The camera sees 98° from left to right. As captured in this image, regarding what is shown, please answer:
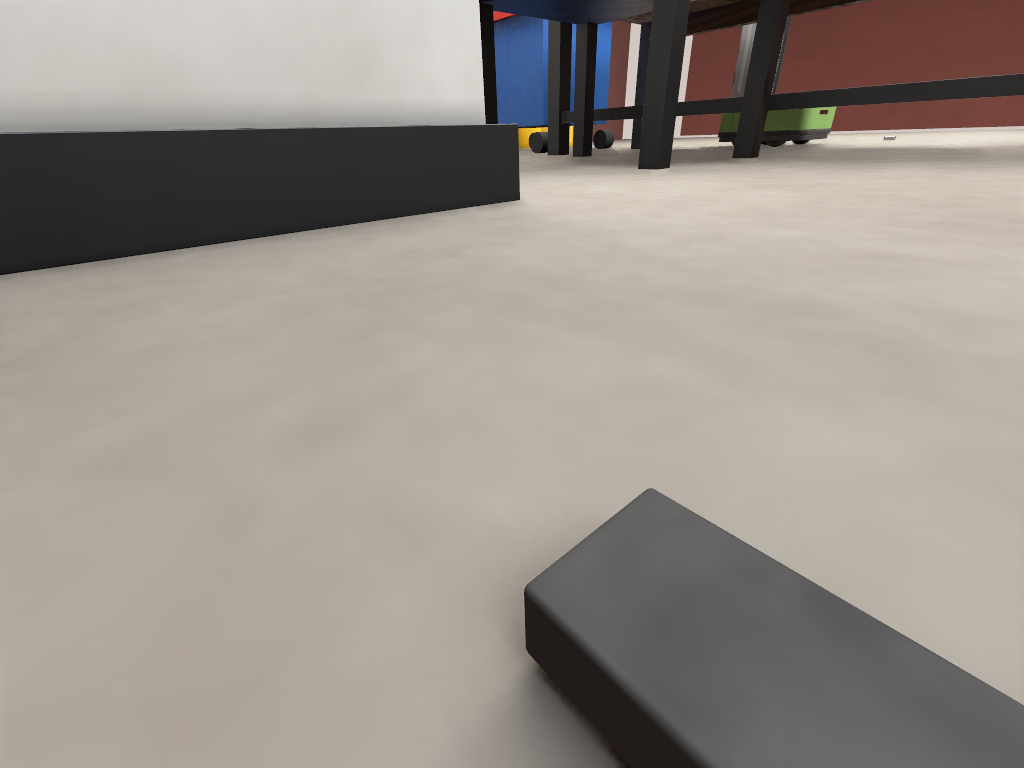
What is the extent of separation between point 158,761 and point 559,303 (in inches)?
12.65

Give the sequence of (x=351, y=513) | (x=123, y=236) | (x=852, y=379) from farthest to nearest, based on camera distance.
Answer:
(x=123, y=236) → (x=852, y=379) → (x=351, y=513)

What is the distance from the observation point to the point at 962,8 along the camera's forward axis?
21.487 ft

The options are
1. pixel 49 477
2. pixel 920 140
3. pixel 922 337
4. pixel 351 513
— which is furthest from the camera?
pixel 920 140

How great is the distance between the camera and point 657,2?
4.518 feet

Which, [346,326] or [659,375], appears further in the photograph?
[346,326]

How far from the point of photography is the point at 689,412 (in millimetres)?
215

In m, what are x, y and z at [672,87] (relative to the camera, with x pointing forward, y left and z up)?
(1.462, -0.523, 0.966)

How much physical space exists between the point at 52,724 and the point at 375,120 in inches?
32.66

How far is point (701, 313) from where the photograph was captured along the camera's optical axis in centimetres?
33.0

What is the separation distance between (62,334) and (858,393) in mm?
524

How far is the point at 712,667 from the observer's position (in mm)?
84

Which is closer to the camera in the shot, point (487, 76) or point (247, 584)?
point (247, 584)

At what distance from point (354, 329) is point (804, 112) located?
3436 millimetres

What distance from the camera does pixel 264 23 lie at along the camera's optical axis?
0.610 meters

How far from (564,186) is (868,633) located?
1.214 meters

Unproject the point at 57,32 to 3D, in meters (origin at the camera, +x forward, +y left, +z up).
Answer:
(0.499, 0.505, 0.391)

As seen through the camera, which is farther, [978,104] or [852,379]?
[978,104]

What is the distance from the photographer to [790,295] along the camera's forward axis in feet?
1.174

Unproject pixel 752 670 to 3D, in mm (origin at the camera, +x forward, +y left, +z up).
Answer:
(84, -45, -53)

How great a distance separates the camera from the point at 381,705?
10.8cm

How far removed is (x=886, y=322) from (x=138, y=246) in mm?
793

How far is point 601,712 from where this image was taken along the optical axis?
0.092m
